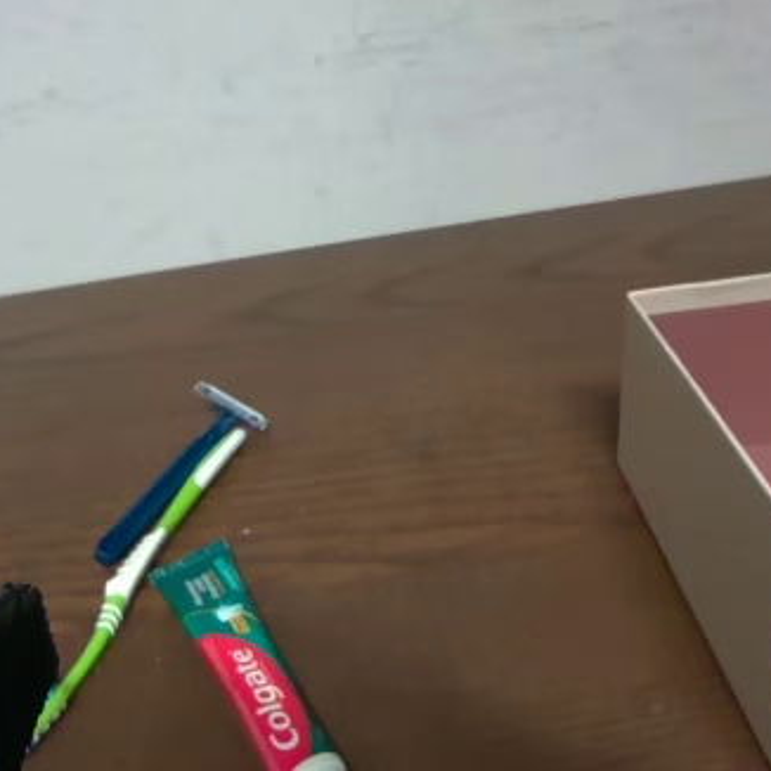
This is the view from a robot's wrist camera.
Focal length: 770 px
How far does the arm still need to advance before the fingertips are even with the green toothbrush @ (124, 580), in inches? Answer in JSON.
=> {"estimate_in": 7}
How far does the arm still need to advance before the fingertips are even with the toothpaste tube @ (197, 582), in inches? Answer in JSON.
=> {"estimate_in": 7}
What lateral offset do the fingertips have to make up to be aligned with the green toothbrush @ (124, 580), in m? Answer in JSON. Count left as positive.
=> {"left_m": 0.11}
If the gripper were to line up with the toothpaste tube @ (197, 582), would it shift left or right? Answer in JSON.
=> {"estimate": "left"}
